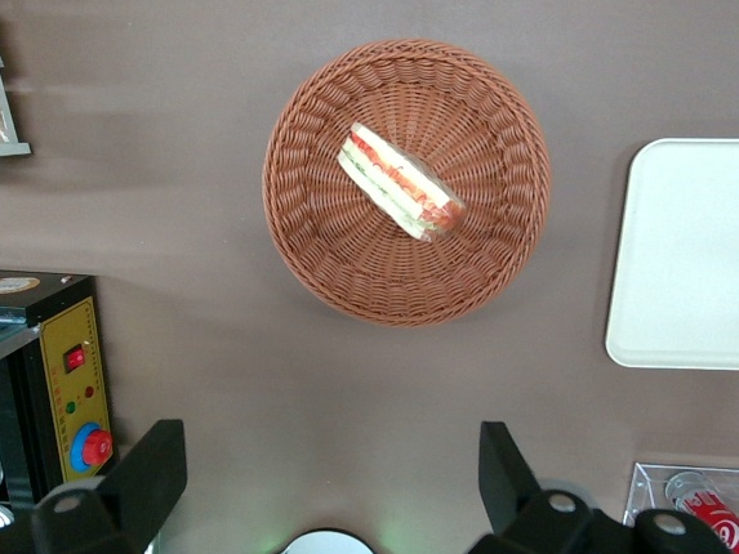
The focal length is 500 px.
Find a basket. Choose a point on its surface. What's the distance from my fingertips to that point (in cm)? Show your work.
Where the fingertips would meet: at (336, 428), depth: about 16.3 cm
Basket: at (307, 250), depth: about 56.0 cm
Forward = object depth - fingertip depth = 56.0 - 16.3 = 39.7 cm
Right of the fingertips: about -6.2 cm
Down from the fingertips: about -7.2 cm
Distance = sqrt(forward^2 + right^2 + down^2) = sqrt(39.7^2 + (-6.2)^2 + (-7.2)^2) = 40.8 cm
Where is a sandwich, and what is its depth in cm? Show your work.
Location: (400, 182)
Edges: (376, 206), (417, 161)
Apparent size = sqrt((417 - 376)^2 + (206 - 161)^2) = 61 px
True size: about 5.7 cm
Distance = focal length * true size / apparent size = 500 * 5.7 / 61 = 46.7 cm
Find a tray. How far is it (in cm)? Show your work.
Location: (704, 255)
Edges: (693, 369), (696, 140)
Apparent size = sqrt((696 - 693)^2 + (369 - 140)^2) = 229 px
True size: about 26.9 cm
Distance = focal length * true size / apparent size = 500 * 26.9 / 229 = 58.7 cm
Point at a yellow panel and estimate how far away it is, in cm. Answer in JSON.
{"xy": [76, 388], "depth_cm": 60.1}
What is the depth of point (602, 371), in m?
0.610
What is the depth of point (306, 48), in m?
0.533
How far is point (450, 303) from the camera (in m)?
0.552
